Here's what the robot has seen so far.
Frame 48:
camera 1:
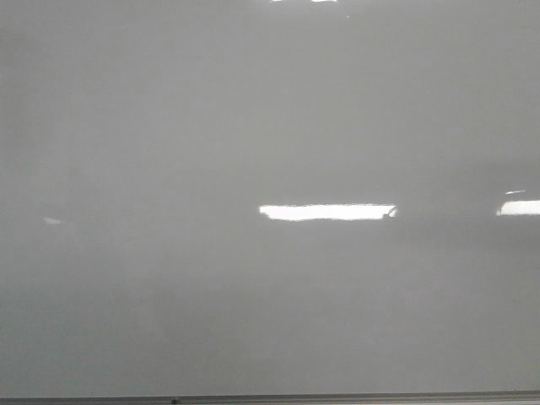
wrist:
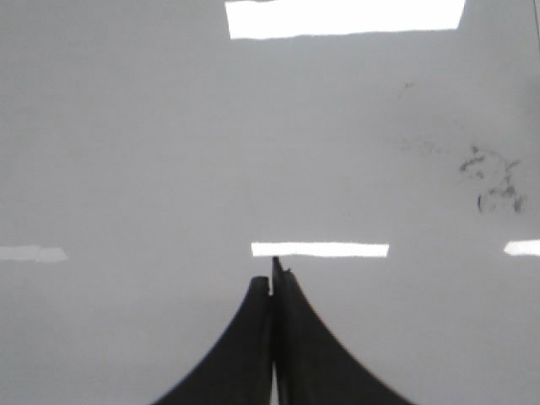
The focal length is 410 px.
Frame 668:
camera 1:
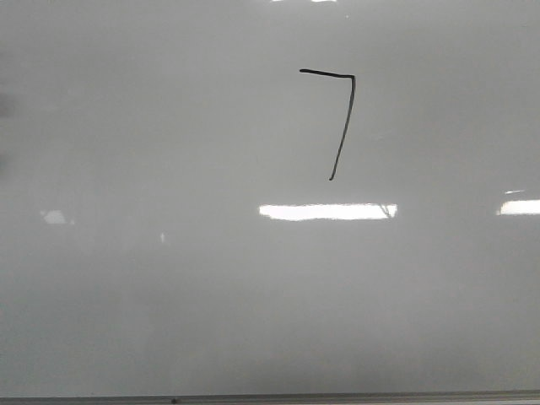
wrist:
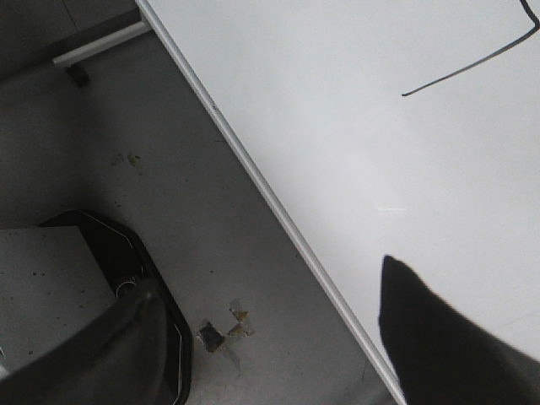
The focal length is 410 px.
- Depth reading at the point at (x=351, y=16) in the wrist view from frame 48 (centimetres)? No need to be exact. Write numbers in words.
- Thirty-nine centimetres
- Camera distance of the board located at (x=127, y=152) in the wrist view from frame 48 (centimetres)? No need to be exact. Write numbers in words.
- Thirty-eight centimetres
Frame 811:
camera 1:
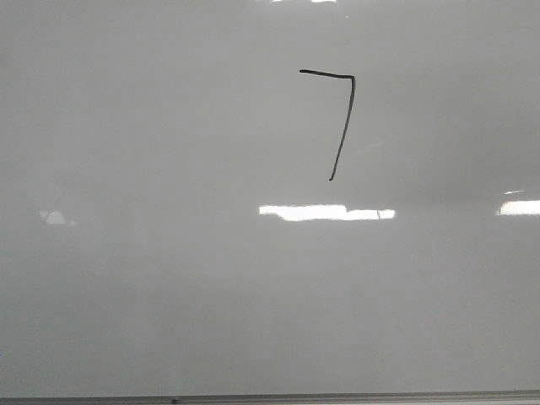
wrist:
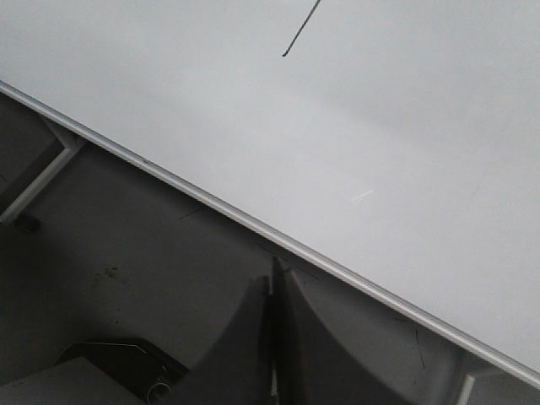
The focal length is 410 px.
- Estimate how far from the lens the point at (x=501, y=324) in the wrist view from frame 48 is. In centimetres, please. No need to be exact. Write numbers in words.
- Thirty-four centimetres
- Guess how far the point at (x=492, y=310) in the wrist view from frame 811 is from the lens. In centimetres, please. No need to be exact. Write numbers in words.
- Forty-one centimetres
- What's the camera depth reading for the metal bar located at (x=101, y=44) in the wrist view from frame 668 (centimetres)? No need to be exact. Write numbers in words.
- One hundred twenty-three centimetres
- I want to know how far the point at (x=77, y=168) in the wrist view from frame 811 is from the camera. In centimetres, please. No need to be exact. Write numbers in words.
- One hundred thirty-six centimetres
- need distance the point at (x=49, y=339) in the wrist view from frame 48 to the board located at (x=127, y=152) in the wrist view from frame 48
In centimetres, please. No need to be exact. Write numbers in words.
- Seventeen centimetres
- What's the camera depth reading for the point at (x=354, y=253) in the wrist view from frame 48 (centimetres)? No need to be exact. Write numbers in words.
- Thirty-six centimetres
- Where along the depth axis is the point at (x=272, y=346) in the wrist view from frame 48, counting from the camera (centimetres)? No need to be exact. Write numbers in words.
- Nine centimetres
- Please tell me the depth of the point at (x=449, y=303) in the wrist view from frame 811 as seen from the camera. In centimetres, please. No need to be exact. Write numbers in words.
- Forty-three centimetres
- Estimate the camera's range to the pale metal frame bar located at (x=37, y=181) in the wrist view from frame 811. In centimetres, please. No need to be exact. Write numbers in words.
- One hundred twenty-seven centimetres
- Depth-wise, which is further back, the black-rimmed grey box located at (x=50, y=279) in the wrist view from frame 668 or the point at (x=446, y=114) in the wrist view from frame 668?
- The black-rimmed grey box located at (x=50, y=279) in the wrist view from frame 668
